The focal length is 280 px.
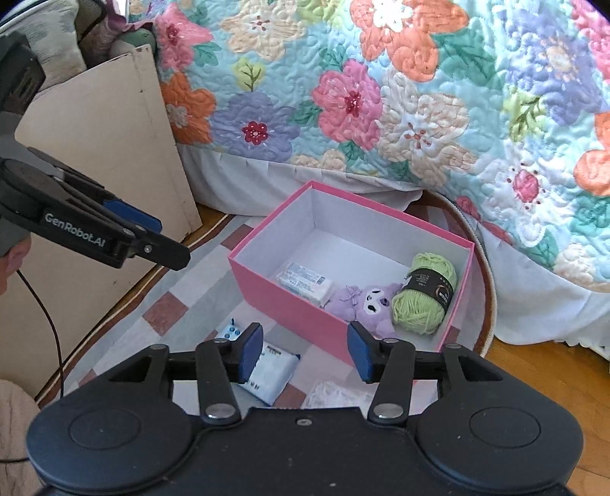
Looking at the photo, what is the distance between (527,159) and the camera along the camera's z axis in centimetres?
24.5

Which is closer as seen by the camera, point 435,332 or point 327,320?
point 327,320

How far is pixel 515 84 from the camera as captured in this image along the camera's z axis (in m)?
0.199

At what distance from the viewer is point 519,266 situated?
12.08 inches

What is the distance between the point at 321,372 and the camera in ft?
1.192

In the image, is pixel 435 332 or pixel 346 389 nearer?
pixel 346 389

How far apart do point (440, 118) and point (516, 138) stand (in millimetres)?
100

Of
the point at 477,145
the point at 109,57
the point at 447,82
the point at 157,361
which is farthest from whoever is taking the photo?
the point at 109,57

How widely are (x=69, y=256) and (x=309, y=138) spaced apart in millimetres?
457

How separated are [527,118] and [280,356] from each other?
431 millimetres

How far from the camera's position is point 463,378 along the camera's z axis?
0.205ft

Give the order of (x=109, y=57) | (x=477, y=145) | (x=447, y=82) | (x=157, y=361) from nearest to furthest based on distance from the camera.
(x=157, y=361) → (x=447, y=82) → (x=477, y=145) → (x=109, y=57)

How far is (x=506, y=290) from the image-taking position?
0.336 metres

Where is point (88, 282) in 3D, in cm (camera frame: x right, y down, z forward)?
(-36.9, 3.1, 37.9)

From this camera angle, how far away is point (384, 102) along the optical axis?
329mm

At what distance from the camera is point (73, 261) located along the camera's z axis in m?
0.342

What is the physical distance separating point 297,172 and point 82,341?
1.705 feet

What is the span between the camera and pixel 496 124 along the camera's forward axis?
245 mm

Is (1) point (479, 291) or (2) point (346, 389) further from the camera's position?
(1) point (479, 291)

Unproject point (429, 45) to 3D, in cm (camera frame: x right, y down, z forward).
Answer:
(13.9, -24.2, 22.1)

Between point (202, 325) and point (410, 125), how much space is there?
41.7 cm

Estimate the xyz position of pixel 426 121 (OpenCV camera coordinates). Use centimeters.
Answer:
(14.9, -17.5, 29.3)

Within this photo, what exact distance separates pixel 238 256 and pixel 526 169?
1.305 feet
